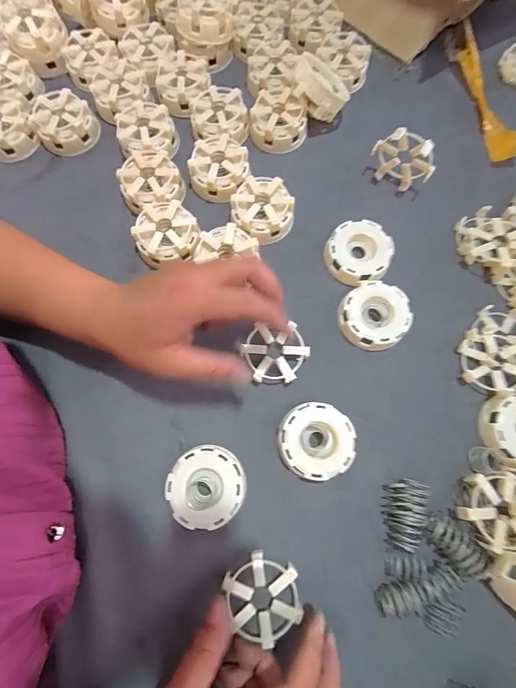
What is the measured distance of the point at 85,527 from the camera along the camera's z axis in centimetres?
28.3

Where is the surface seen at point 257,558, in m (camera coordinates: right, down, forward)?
(-0.001, 0.171, 0.266)

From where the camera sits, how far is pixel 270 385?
319mm

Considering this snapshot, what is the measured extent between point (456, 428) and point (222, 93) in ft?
1.442

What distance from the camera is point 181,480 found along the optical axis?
28.0 cm

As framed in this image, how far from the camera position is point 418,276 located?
0.349 m

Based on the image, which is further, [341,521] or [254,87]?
[254,87]

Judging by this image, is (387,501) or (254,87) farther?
(254,87)

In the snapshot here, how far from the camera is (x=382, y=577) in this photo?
27.4cm

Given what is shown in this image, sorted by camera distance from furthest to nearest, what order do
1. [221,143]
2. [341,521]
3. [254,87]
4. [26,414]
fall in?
[254,87] → [221,143] → [341,521] → [26,414]

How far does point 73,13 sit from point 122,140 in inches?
8.01

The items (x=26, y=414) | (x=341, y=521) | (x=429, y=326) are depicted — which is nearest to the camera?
(x=26, y=414)

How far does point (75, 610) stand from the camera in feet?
0.878

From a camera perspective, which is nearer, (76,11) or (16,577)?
(16,577)

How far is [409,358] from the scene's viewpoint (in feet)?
1.068

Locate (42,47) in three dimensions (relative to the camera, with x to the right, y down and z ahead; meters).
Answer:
(-0.255, -0.350, 0.393)

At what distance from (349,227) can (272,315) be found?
16.6cm

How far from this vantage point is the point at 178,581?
0.891ft

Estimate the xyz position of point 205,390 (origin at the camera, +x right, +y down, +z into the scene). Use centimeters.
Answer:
(-5.0, 4.4, 31.8)

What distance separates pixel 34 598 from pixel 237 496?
142mm

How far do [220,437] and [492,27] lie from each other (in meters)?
0.617

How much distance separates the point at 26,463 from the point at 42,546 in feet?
0.194

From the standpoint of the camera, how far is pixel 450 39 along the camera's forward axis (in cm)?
41.7
